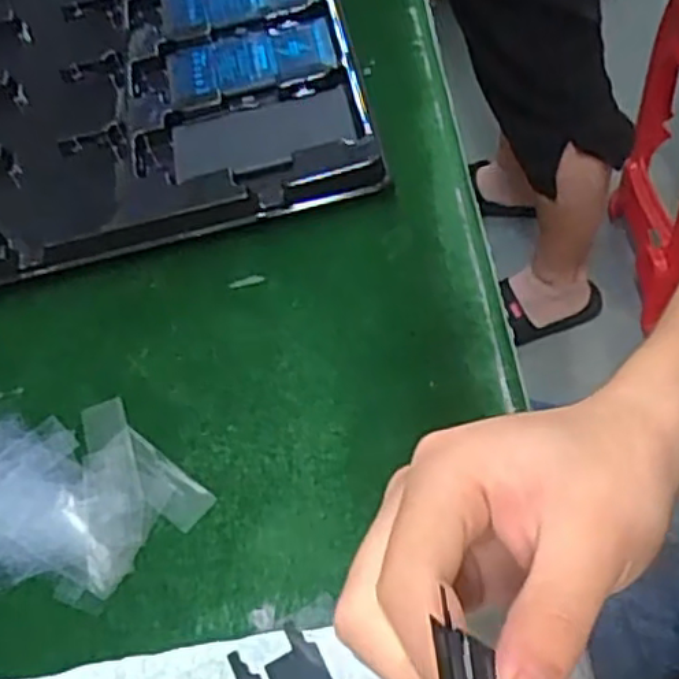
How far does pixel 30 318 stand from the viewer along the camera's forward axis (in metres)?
0.39

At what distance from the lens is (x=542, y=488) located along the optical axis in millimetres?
202

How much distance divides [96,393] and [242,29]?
0.22 metres

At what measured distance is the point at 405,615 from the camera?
189 mm

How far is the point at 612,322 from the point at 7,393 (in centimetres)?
98.8

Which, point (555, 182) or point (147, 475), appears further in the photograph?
point (555, 182)

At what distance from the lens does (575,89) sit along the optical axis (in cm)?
89.1

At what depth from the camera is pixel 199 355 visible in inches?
14.27

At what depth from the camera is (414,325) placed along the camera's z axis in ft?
1.16

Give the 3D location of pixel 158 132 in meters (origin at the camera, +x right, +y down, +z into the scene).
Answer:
(-0.086, -0.099, 0.422)

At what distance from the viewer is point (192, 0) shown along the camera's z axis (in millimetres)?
487

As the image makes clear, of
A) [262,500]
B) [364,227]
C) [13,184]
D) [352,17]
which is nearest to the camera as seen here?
[262,500]

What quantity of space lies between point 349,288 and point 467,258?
0.05m

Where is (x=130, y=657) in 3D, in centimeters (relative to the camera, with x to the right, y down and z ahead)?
(-7.2, 11.1, 28.8)

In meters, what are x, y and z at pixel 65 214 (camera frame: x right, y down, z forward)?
(-0.125, -0.056, 0.404)

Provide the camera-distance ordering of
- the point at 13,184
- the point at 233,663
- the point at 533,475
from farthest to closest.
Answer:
the point at 13,184
the point at 233,663
the point at 533,475

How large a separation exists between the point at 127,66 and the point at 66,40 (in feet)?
0.19

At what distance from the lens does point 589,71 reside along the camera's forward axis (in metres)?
0.89

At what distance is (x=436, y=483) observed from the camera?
0.20 m

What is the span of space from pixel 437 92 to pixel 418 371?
0.545 ft

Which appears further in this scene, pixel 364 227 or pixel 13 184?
pixel 13 184

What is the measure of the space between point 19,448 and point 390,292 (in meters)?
0.17
